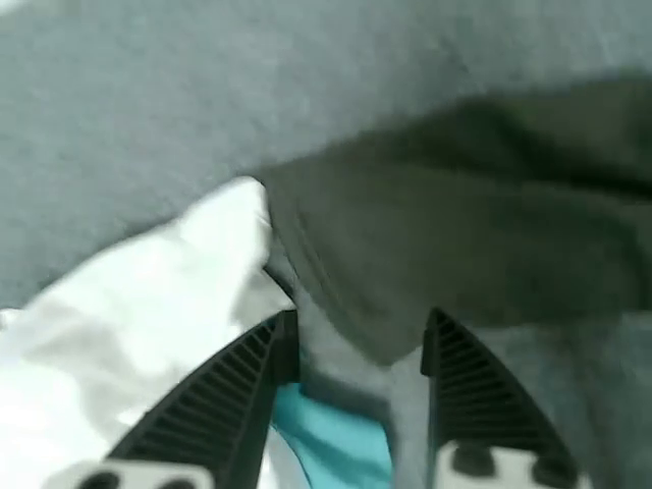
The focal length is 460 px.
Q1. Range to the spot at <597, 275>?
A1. 25.1 cm from the camera.

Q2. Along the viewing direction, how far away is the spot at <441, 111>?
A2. The depth is 27.0 cm.

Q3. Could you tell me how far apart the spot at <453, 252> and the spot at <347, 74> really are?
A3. It's about 12.5 cm.

